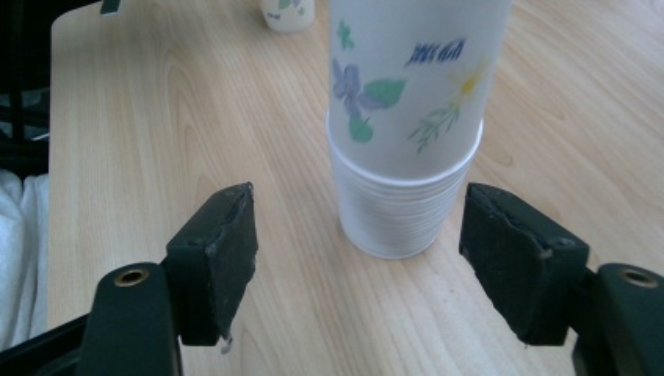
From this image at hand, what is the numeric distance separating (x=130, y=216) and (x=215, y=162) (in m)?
0.077

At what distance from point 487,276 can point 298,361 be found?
0.505 ft

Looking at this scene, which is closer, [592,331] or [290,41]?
[592,331]

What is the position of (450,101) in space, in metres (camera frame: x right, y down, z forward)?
(0.039, -0.028, 0.110)

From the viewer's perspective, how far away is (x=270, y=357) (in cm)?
20.5

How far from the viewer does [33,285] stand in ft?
0.785

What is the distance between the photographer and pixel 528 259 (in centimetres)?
7.1

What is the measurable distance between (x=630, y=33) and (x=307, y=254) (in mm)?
355

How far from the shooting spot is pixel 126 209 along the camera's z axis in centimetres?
26.8

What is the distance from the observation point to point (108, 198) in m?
0.274

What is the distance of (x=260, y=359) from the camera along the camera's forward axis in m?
0.205

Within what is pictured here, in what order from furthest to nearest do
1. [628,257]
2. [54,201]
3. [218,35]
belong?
[218,35] → [54,201] → [628,257]

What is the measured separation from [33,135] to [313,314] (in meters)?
0.331

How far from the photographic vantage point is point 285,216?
0.252 metres

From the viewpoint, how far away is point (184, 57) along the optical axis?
0.353m

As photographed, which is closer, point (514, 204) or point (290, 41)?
point (514, 204)

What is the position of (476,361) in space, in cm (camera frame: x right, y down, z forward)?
(8.4, 10.0, 19.5)
